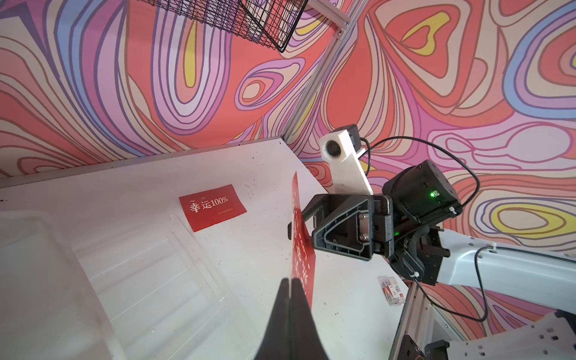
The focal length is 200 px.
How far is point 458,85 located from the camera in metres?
0.533

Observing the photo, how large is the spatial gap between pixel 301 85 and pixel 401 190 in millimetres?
619

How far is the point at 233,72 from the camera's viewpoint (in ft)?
1.787

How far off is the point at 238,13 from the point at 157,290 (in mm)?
546

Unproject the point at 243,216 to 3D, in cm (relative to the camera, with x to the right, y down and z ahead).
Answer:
(-12.4, 10.0, 54.2)

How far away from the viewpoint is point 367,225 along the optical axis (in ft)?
0.735

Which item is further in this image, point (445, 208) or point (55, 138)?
point (55, 138)

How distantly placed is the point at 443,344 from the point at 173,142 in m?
0.782

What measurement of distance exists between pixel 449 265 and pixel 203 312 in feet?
1.350

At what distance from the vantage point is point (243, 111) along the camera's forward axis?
669mm

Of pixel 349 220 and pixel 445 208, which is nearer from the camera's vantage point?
pixel 349 220

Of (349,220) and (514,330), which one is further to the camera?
(514,330)

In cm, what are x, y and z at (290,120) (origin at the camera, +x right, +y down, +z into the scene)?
(0.6, -23.3, 89.1)

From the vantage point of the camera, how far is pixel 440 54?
0.543m

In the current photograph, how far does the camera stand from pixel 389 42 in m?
0.610

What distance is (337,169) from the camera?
0.256m

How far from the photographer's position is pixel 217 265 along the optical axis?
0.433 metres

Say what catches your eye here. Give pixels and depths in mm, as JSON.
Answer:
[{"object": "red-and-white label", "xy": [393, 289], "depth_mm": 615}]
